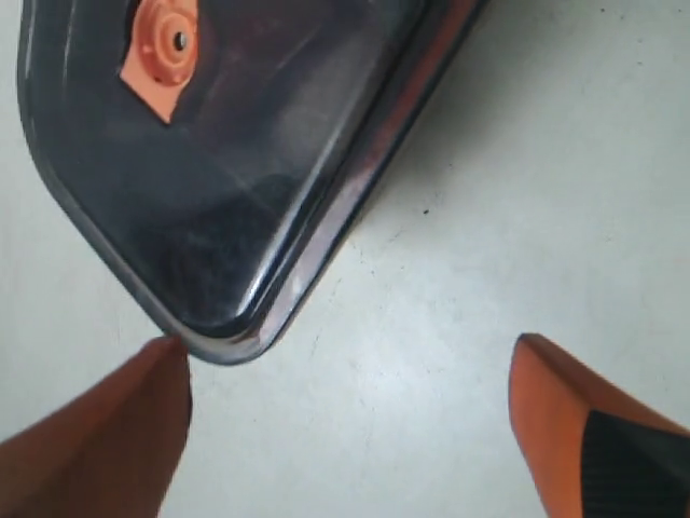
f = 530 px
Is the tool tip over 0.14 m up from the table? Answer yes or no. no
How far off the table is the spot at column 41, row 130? 0.064 m
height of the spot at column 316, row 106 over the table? 0.068 m
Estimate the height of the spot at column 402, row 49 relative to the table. 0.064 m
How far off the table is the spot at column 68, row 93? 0.065 m
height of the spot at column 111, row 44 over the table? 0.066 m
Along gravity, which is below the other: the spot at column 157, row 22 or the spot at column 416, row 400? the spot at column 416, row 400
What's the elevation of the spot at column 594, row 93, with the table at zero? 0.000 m
